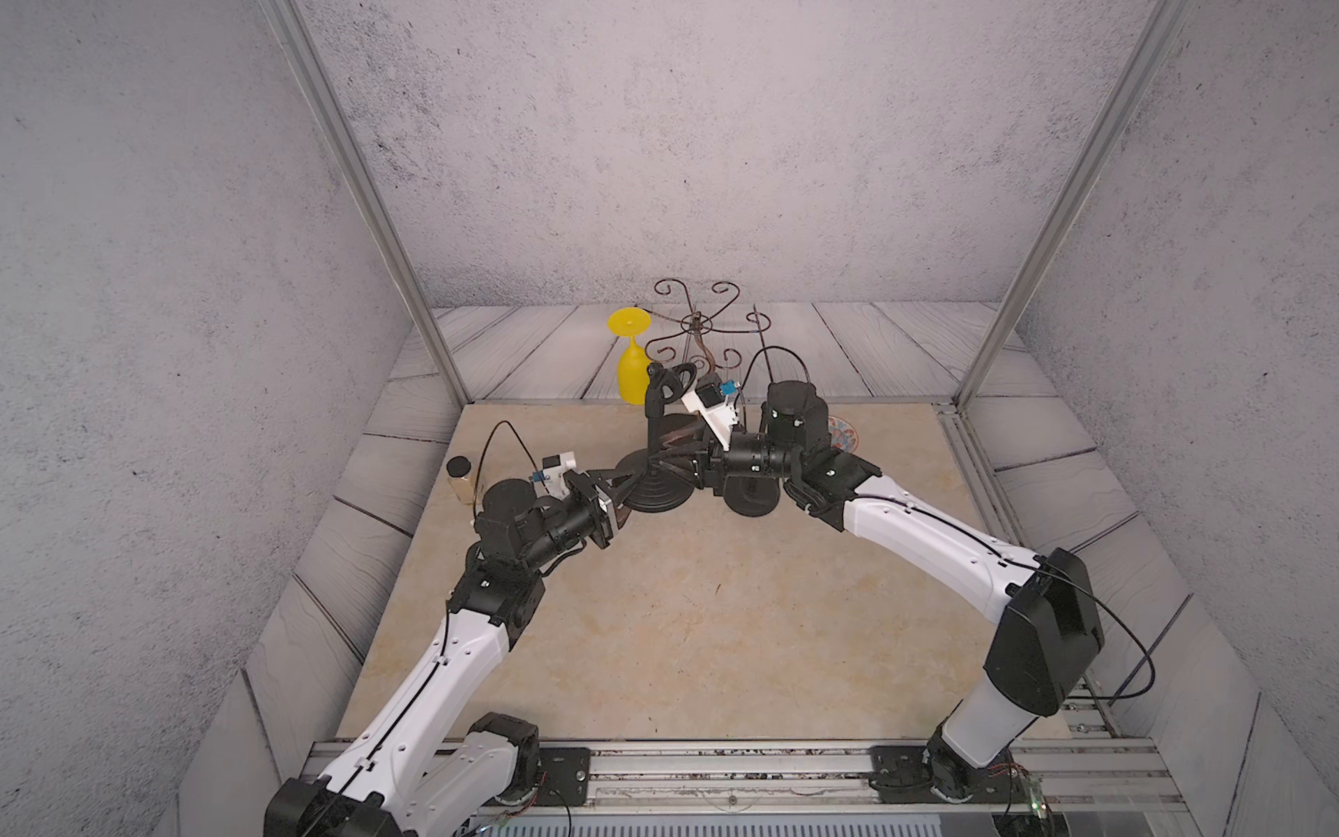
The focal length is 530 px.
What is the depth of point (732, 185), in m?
0.906
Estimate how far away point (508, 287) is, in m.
1.050
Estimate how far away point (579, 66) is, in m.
0.774
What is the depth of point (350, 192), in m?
0.871
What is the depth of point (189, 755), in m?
0.579
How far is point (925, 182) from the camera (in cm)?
90.1
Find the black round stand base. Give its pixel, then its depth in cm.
(756, 496), 106.4 cm
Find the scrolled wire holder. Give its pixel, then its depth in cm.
(703, 326), 92.1 cm
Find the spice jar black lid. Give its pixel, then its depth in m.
(459, 466), 0.992 m
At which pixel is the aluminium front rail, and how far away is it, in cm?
(552, 780), 73.9 cm
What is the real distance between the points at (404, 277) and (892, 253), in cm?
92.4
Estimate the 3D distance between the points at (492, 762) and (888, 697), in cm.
57.9
